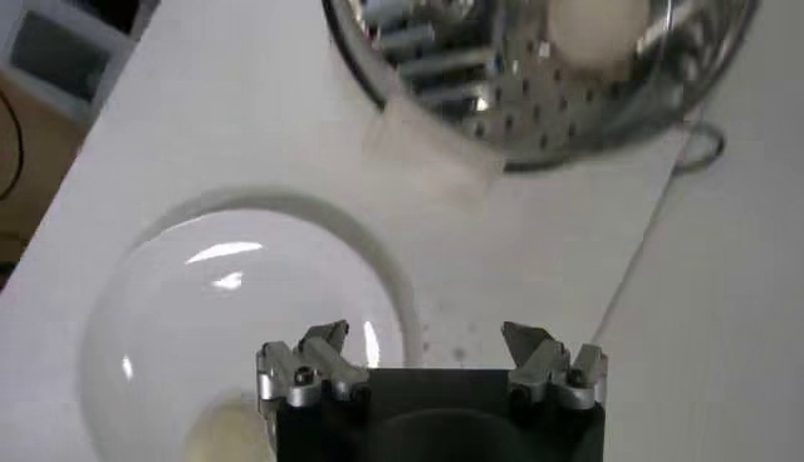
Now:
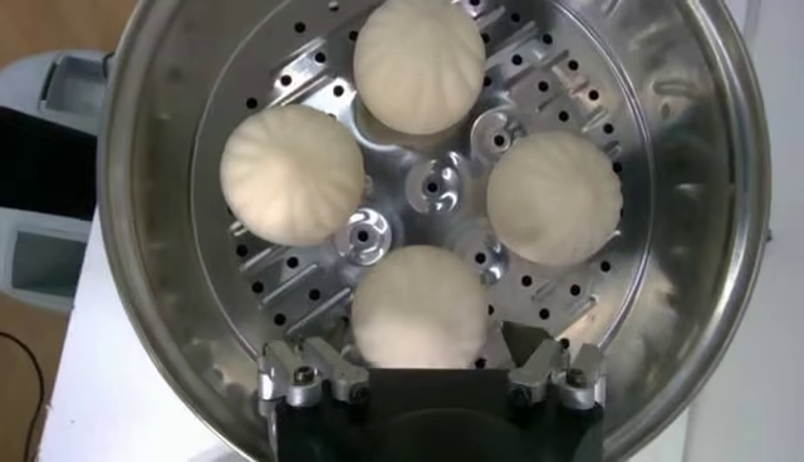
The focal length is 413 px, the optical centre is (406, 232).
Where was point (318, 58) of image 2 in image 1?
out of view
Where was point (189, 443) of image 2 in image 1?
[215, 181]
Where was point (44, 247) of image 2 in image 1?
[53, 36]
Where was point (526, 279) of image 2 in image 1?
[558, 73]
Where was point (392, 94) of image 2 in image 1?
out of view
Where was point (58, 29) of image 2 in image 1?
out of view
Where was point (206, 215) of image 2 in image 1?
out of view
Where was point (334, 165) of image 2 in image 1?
out of view
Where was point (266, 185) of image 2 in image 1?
out of view
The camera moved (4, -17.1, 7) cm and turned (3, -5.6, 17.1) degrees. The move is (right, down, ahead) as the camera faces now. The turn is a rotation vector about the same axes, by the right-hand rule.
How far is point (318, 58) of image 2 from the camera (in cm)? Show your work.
Match in image 1: out of view, so can't triangulate
Depth by eye ≈ 25.0 cm
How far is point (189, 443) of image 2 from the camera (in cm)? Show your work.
Match in image 1: (215, 181)
Lens distortion: small
Without the rotation = (215, 181) rotated by (-3, 5.6, -17.1) degrees = (259, 254)
Parallax in y = 254 − 443 = -189 px
Pixels from centre = 254 − 232 = 22 px
Depth = (focal length × move down − pixels from centre × move ahead) / parallax = (413 × (-17.1) − 22 × 7) / (-189) = (-7062.3 − 154) / (-189) = -7216.3 / (-189) = 38.2 cm
